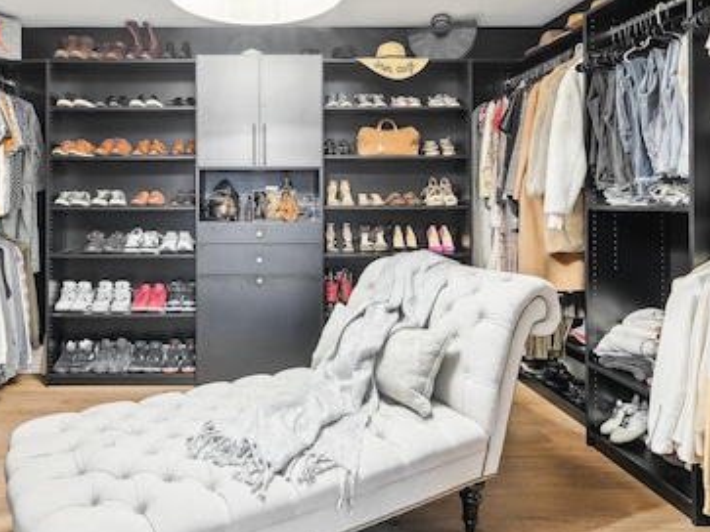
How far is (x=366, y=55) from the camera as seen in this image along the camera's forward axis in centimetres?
424

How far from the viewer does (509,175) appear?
3627mm

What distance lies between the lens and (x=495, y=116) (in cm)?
389

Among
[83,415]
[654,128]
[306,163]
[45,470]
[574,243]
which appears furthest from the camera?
[306,163]

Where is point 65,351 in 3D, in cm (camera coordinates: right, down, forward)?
(-193, 57, 381)

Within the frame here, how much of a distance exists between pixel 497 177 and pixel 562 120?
745 millimetres

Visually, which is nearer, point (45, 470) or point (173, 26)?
point (45, 470)

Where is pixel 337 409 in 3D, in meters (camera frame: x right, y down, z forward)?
(-0.07, 0.46, 2.03)

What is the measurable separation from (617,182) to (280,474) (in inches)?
82.6

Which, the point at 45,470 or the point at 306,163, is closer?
the point at 45,470

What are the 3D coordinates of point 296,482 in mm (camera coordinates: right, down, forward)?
(-173, 590, 1708)

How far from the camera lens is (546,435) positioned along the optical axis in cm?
333

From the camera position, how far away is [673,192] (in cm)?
270

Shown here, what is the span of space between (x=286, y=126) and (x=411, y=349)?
2.14 meters

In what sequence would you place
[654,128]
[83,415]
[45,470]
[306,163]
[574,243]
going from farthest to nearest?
[306,163], [574,243], [654,128], [83,415], [45,470]

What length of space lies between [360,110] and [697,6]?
6.73 ft

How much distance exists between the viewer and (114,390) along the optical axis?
3.69 metres

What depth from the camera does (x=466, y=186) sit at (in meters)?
4.36

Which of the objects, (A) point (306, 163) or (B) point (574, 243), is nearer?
(B) point (574, 243)

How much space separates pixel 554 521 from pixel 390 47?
294 centimetres

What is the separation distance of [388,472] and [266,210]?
7.81 feet

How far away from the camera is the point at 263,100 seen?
149 inches

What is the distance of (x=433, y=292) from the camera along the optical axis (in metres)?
2.41
